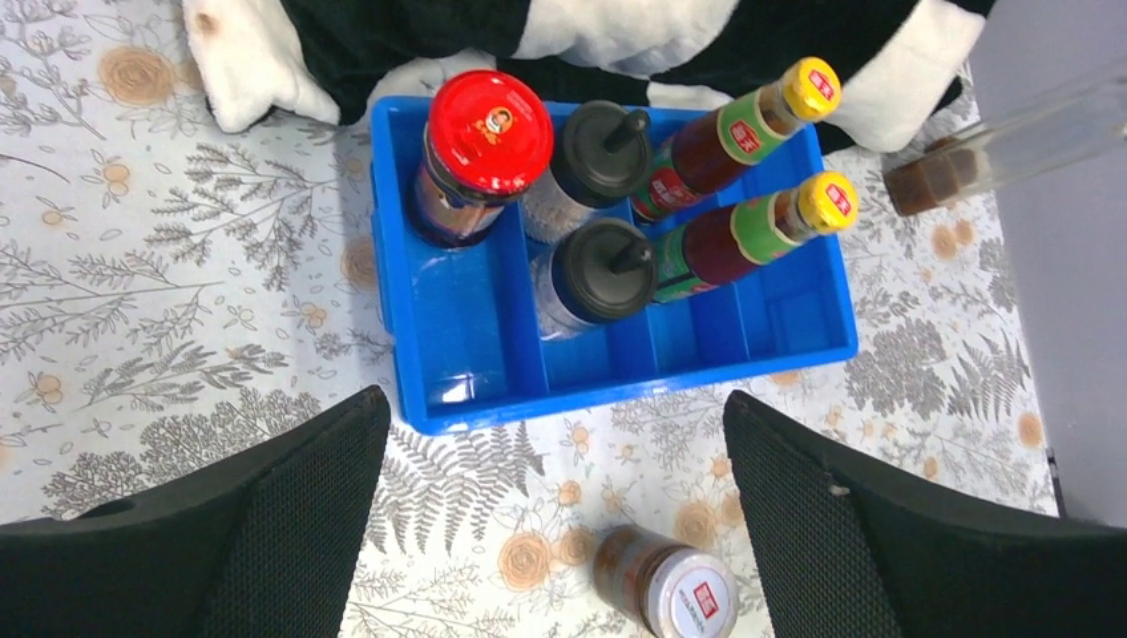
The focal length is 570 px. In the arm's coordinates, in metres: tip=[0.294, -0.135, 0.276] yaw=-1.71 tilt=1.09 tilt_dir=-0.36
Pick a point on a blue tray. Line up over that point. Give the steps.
Blue tray: at (483, 375)
Where the gripper would land: (433, 411)
Offset right in the image ≈ 0.049 m
Offset up in the image ≈ 0.028 m
Image right, in the arm's axes = (cos(yaw), sin(yaw)) = (cos(-1.71), sin(-1.71)) = (-0.139, -0.990)
Image up, in the arm's axes = (-sin(yaw), cos(yaw)) = (0.990, -0.139)
Move = offset right × image right + offset up × image up = 0.049 × (-0.139, -0.990) + 0.028 × (0.990, -0.139) = (0.021, -0.052) m
New position = tip + move = (0.294, -0.135) + (0.021, -0.052) = (0.315, -0.187) m
Distance to move = √(0.021² + (-0.052)²) = 0.056 m
Already lined up (within 0.02 m)? 0.056 ≥ 0.02, so no
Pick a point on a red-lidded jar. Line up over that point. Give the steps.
Red-lidded jar: at (487, 136)
Where the gripper would land: (433, 411)
Offset right in the image ≈ 0.010 m
Offset up in the image ≈ 0.137 m
Image right, in the arm's axes = (cos(yaw), sin(yaw)) = (cos(-1.71), sin(-1.71)) = (-0.139, -0.990)
Image up, in the arm's axes = (-sin(yaw), cos(yaw)) = (0.990, -0.139)
Move = offset right × image right + offset up × image up = 0.010 × (-0.139, -0.990) + 0.137 × (0.990, -0.139) = (0.134, -0.029) m
New position = tip + move = (0.294, -0.135) + (0.134, -0.029) = (0.428, -0.164) m
Distance to move = √(0.134² + (-0.029)²) = 0.137 m
Already lined up (within 0.02 m)? 0.137 ≥ 0.02, so no
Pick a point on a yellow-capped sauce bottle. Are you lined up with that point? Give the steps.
Yellow-capped sauce bottle: at (734, 136)
Where the gripper would land: (433, 411)
Offset right in the image ≈ 0.165 m
Offset up in the image ≈ 0.169 m
Image right, in the arm's axes = (cos(yaw), sin(yaw)) = (cos(-1.71), sin(-1.71)) = (-0.139, -0.990)
Image up, in the arm's axes = (-sin(yaw), cos(yaw)) = (0.990, -0.139)
Move = offset right × image right + offset up × image up = 0.165 × (-0.139, -0.990) + 0.169 × (0.990, -0.139) = (0.144, -0.187) m
New position = tip + move = (0.294, -0.135) + (0.144, -0.187) = (0.438, -0.322) m
Distance to move = √(0.144² + (-0.187)²) = 0.236 m
Lined up (within 0.02 m)? 0.236 ≥ 0.02, so no
